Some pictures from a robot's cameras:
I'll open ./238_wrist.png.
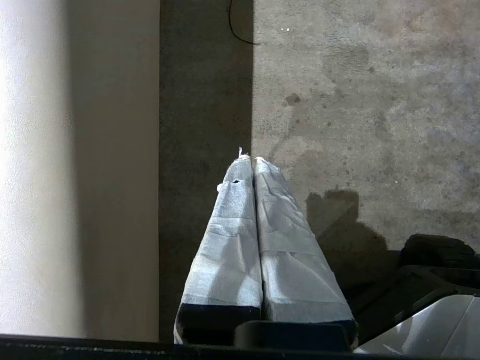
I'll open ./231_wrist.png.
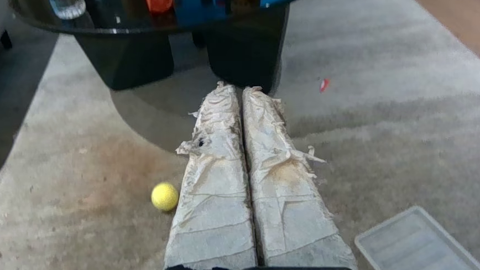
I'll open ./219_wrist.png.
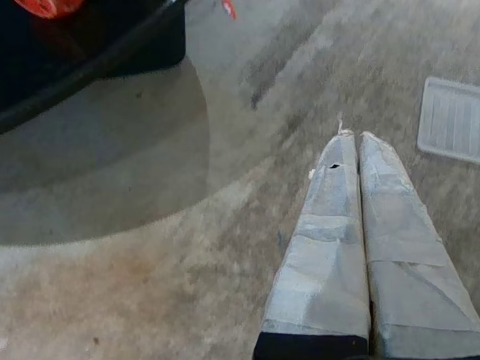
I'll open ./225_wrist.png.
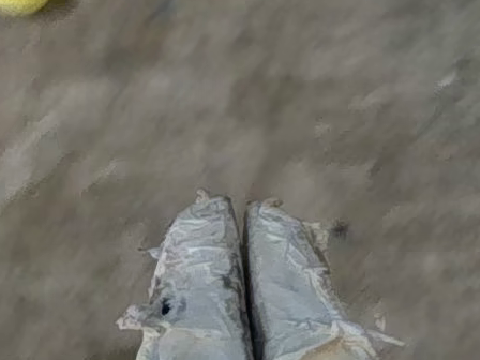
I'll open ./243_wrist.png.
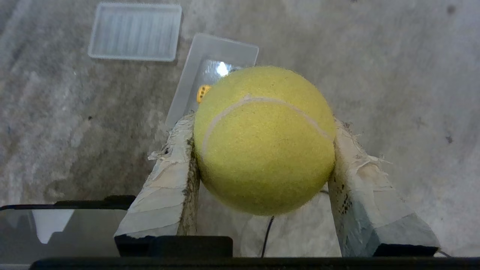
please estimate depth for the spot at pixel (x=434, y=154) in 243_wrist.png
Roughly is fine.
633 mm
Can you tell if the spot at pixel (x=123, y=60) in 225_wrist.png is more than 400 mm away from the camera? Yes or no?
yes
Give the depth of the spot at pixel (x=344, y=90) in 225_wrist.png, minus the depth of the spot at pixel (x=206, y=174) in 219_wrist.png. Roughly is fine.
-227 mm
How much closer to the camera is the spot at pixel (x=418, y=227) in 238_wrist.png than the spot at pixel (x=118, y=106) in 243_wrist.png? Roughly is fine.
117 mm
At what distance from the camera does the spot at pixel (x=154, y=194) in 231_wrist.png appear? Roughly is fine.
855 mm
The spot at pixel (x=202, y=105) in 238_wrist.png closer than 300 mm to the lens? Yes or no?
no
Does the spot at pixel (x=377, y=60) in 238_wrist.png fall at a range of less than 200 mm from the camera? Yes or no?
no
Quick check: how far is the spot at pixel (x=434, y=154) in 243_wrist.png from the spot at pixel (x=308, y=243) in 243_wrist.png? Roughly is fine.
407 mm
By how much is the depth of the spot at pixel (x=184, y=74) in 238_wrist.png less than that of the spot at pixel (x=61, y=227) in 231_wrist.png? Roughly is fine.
308 mm
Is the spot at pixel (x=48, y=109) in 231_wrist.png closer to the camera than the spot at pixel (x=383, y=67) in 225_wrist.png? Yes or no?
no
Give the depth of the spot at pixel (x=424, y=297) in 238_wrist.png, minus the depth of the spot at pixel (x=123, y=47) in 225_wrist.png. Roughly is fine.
-268 mm
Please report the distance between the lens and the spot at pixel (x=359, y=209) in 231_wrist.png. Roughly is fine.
857 mm
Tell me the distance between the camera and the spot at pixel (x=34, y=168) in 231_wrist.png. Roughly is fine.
992 mm
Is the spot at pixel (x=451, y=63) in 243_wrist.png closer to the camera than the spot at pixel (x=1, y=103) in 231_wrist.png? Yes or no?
yes
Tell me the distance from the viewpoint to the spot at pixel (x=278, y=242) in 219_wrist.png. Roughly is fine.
767 mm
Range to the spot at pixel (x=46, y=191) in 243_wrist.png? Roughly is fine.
678 mm
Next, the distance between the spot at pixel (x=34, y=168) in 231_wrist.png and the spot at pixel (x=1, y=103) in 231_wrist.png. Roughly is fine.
386 mm
